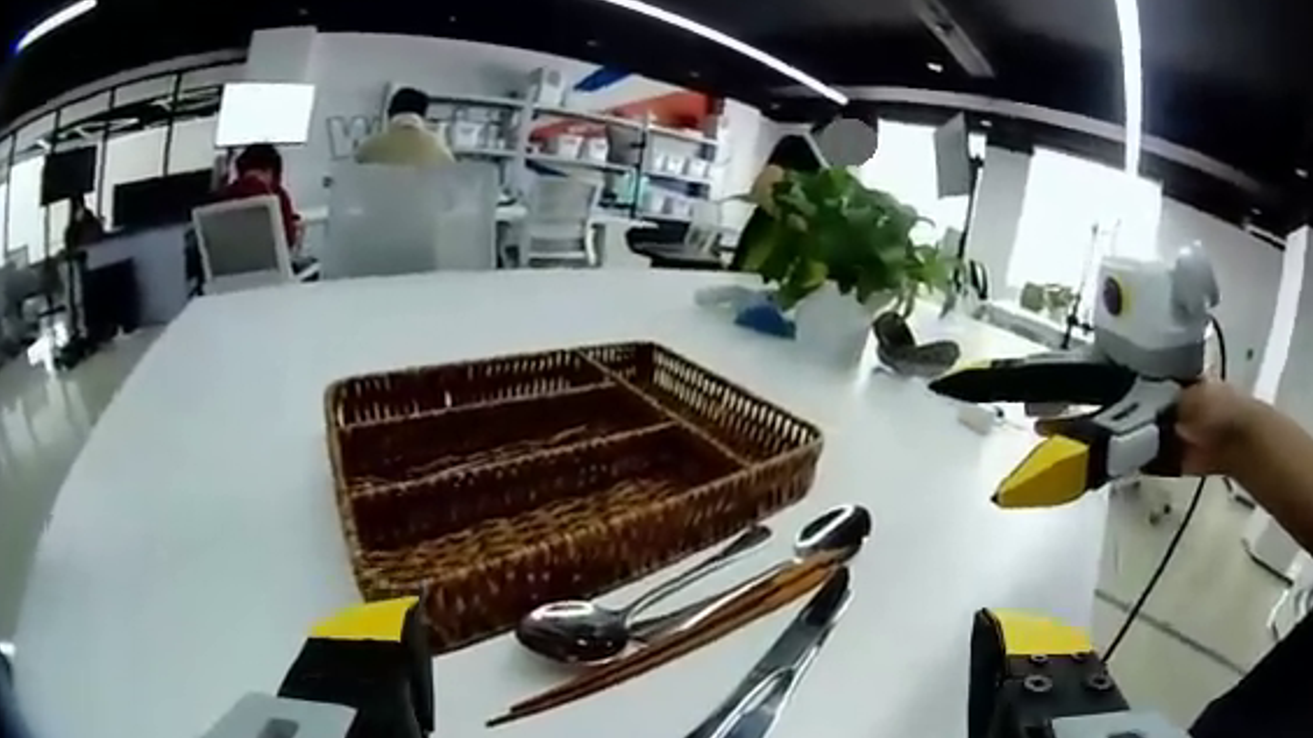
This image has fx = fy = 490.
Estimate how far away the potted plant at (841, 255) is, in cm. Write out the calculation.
True size ≈ 25.6 cm
Edge pixels: (781, 182), (885, 308)
Apparent size = sqrt((885 - 781)^2 + (308 - 182)^2) = 163 px
Depth = focal length * true size / apparent size = 490 * 25.6 / 163 = 77.0 cm
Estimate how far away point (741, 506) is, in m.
0.319
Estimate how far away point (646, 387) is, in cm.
51.4
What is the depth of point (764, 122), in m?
5.192
